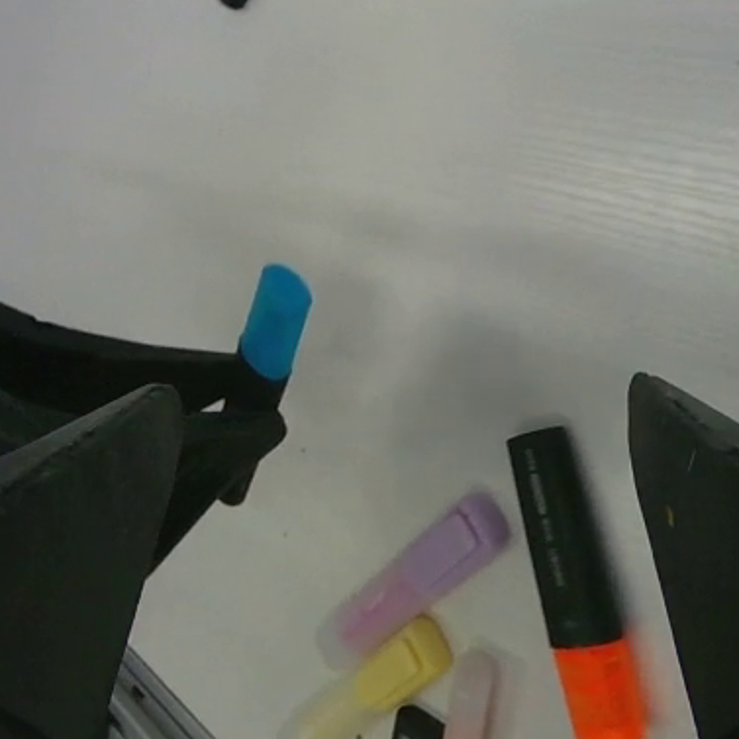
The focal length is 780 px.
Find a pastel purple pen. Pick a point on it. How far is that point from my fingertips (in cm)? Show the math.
Where the fingertips would meet: pixel (401, 396), depth ≈ 14.9 cm
Pastel purple pen: pixel (467, 536), depth ≈ 28.8 cm
Ahead = object depth − fingertip depth = 28.8 − 14.9 = 13.9 cm
Right of the fingertips ≈ 2.0 cm
Down from the fingertips ≈ 7.0 cm
Total distance = √(ahead² + right² + down²) = √(13.9² + 2.0² + 7.0²) = 15.7 cm
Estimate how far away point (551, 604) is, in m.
0.263
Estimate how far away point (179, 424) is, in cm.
15.1
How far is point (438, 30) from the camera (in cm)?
32.0
